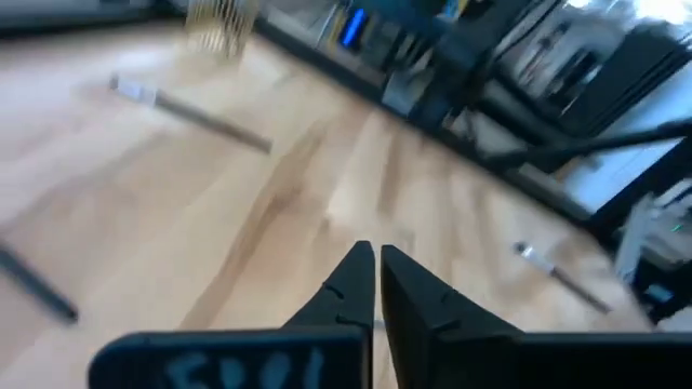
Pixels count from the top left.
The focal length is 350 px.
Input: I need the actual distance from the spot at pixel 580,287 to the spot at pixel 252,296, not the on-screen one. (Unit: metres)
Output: 0.421 metres
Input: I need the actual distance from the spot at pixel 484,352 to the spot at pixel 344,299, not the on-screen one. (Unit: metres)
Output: 0.031 metres
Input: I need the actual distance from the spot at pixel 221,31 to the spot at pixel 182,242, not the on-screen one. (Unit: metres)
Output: 0.319 metres
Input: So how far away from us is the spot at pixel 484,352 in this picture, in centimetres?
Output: 4.4 centimetres
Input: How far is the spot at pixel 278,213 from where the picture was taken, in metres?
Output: 0.272 metres
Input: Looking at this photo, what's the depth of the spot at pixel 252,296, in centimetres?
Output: 20.8 centimetres
